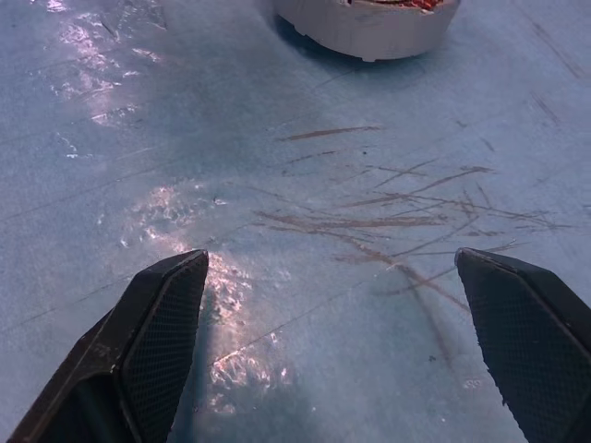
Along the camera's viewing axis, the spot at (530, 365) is 71 millimetres out.
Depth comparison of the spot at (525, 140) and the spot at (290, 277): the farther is the spot at (525, 140).
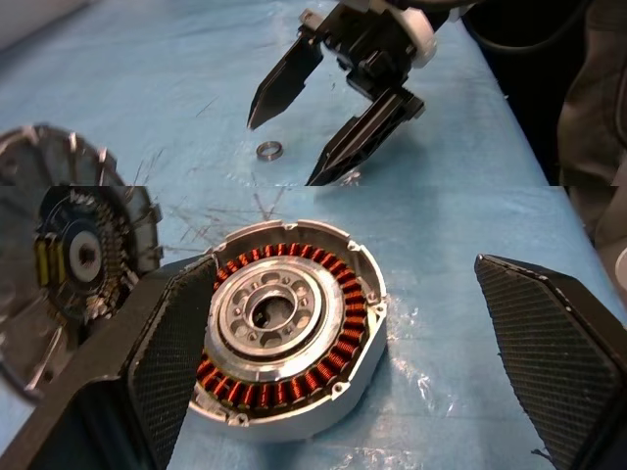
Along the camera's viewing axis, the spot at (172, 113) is 347 millimetres out.
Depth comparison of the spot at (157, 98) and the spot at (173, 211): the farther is the spot at (157, 98).
